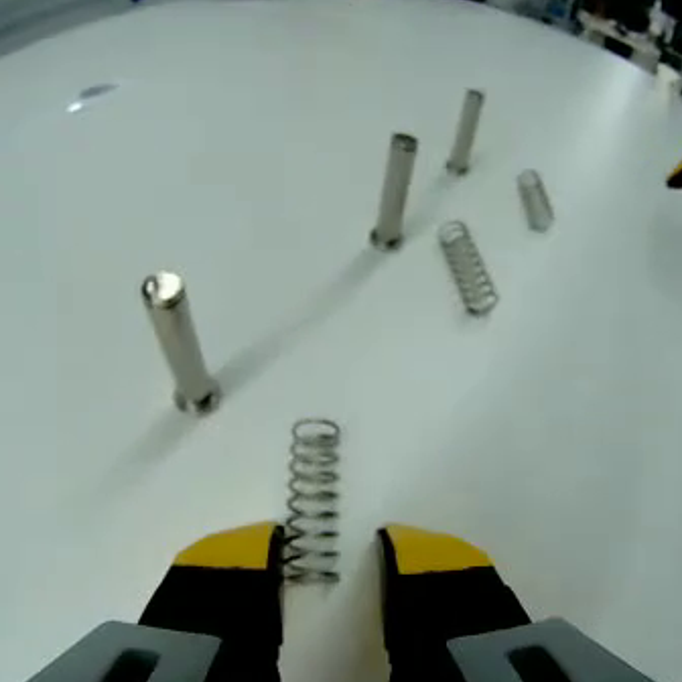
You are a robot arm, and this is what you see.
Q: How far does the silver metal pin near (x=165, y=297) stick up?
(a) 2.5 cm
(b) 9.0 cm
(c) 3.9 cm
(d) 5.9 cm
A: (d)
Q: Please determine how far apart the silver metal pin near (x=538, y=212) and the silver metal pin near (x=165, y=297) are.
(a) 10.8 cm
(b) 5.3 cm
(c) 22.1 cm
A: (c)
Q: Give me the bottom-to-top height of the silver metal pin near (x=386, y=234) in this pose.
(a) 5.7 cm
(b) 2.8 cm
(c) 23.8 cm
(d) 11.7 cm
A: (a)
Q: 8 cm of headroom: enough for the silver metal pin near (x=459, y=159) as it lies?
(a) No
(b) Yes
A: (b)
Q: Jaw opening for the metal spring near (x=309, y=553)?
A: 1.6 cm
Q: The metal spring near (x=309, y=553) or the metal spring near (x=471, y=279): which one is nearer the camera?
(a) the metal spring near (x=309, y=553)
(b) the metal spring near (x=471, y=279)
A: (a)
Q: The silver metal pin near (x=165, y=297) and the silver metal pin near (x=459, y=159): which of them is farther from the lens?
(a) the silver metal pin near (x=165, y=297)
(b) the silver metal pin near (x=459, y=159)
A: (b)
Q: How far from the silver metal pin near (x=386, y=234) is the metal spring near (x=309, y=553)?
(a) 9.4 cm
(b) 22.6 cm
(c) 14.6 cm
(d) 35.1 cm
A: (c)
